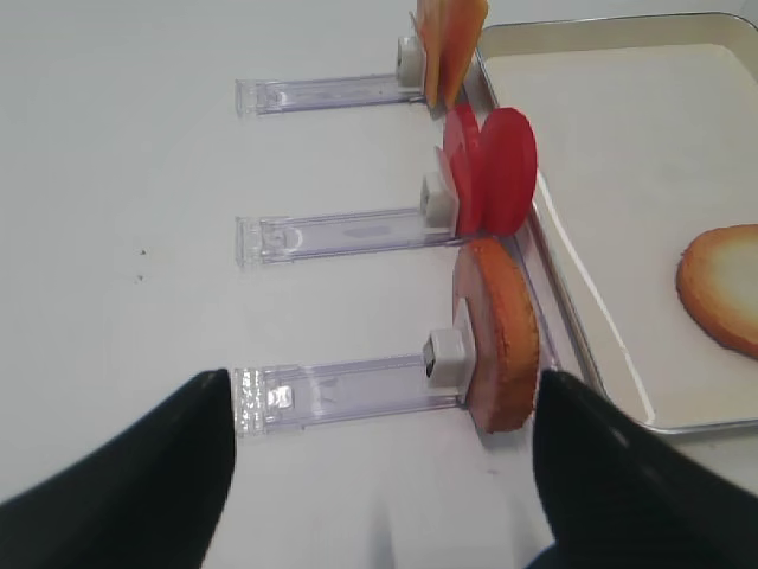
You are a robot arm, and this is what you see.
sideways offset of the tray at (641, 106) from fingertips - right 21.5 cm
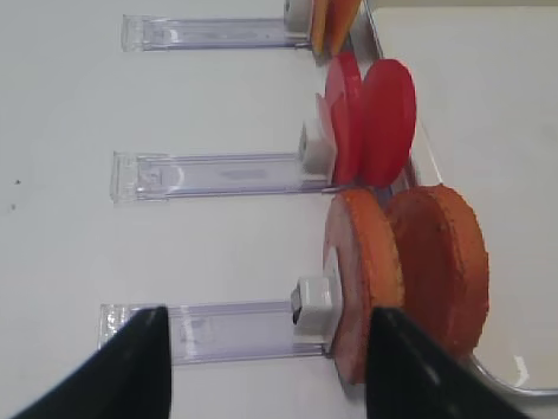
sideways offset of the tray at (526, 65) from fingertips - right 21.6 cm
